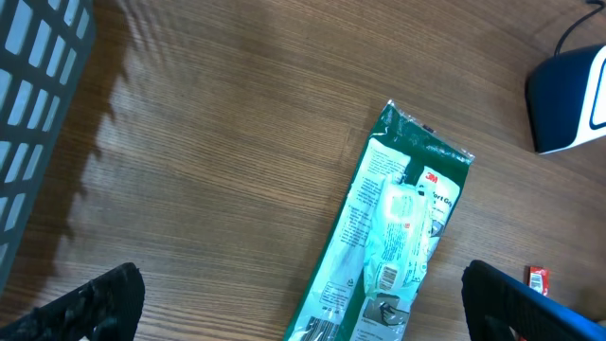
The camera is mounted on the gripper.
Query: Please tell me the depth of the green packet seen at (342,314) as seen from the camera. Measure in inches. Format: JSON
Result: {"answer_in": 12.4}
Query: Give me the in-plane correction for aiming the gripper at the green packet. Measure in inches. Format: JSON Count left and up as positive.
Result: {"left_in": -1.6, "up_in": -7.8}
